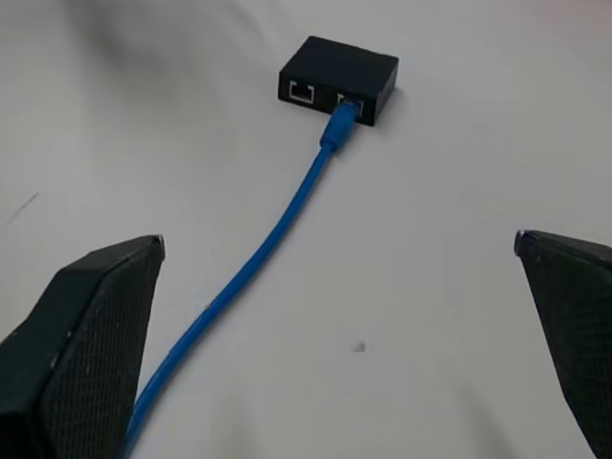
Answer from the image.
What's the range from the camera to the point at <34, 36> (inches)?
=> 12.0 inches.
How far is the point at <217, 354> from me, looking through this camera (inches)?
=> 7.2 inches.
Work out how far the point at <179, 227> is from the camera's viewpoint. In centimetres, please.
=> 21.7 centimetres.
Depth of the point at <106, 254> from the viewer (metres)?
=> 0.088 metres.
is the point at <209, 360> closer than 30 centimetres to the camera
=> Yes.
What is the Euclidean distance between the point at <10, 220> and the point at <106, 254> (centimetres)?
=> 15.6 centimetres.
